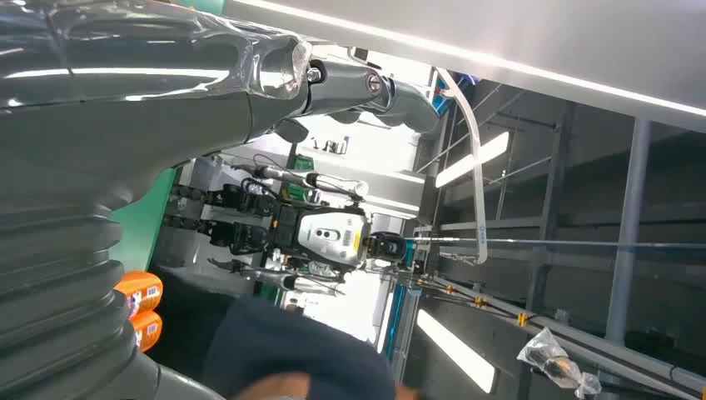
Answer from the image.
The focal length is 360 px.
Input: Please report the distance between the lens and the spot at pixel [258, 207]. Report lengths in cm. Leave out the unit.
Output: 148.0
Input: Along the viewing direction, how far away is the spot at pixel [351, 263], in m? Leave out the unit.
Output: 1.473
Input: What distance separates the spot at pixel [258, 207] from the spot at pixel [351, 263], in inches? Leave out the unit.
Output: 17.7
